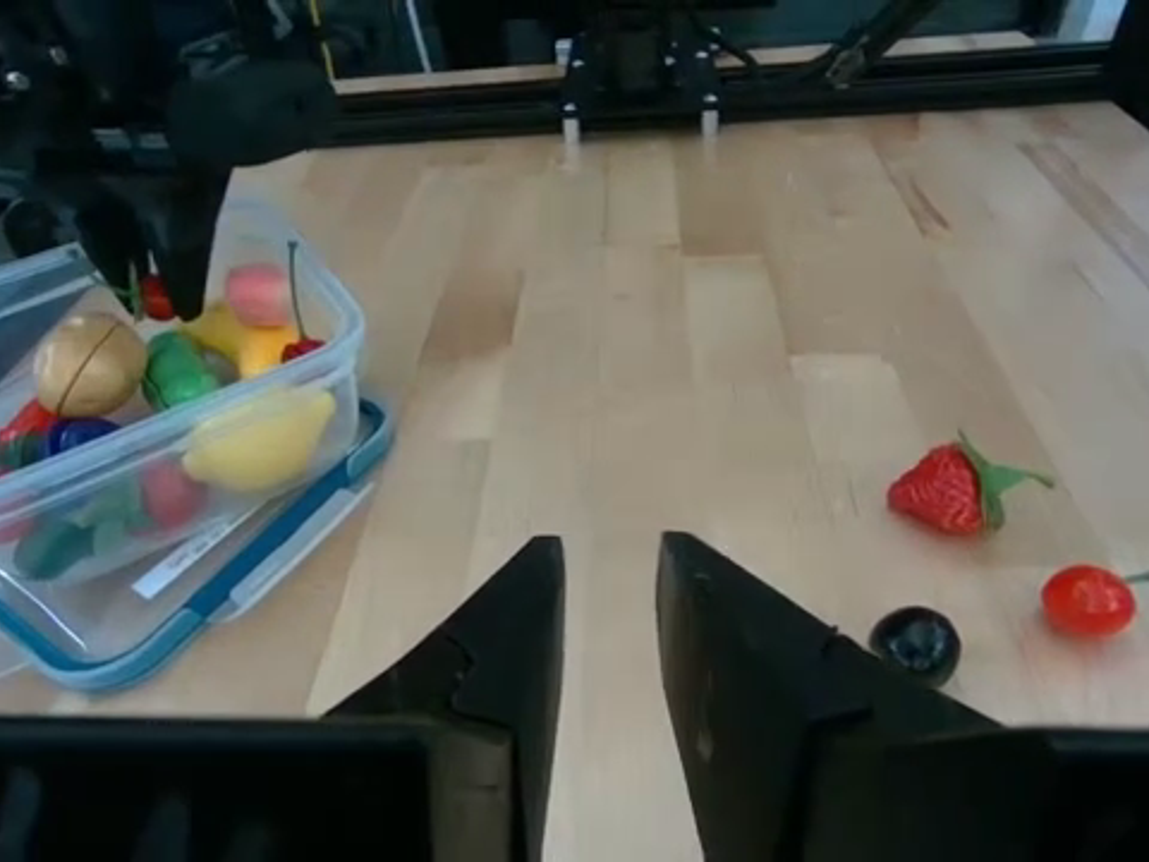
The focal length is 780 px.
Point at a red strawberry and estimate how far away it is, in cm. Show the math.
Position in the image: (949, 489)
Edges: (948, 531), (984, 459)
Span in pixels = √((984 - 948)² + (531 - 459)²) = 80 px
True span ≈ 3.0 cm
Depth = focal length · true span / span in pixels = 780 · 3.0 / 80 = 29.2 cm
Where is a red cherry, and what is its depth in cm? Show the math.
Position in the image: (1087, 597)
Edges: (1101, 568), (1101, 635)
Span in pixels = 635 - 568 = 67 px
True span ≈ 2.1 cm
Depth = focal length · true span / span in pixels = 780 · 2.1 / 67 = 24.4 cm
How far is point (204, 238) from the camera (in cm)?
33.1
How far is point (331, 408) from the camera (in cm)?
30.9
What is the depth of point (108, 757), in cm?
3.5
